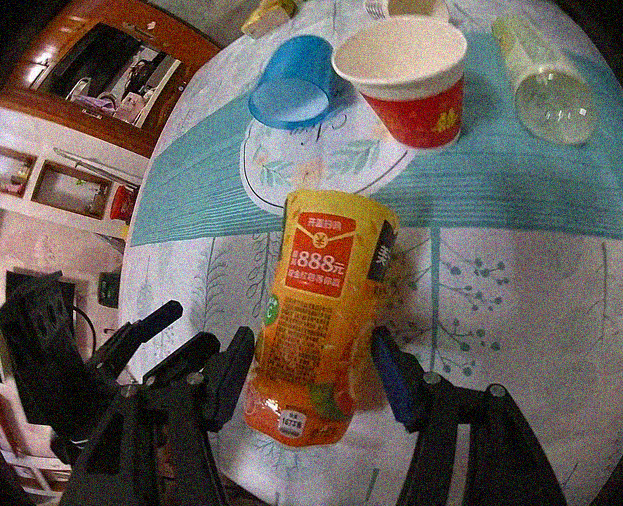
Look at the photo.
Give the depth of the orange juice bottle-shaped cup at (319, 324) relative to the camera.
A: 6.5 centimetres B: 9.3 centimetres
B
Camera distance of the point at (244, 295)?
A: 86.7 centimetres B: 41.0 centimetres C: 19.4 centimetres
C
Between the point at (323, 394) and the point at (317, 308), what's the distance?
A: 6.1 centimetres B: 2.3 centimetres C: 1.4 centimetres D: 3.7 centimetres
D
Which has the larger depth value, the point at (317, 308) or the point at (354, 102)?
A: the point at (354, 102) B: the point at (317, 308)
A
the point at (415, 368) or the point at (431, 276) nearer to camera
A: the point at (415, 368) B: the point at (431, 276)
A
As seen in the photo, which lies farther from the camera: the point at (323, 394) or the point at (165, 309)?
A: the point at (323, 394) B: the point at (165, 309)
B
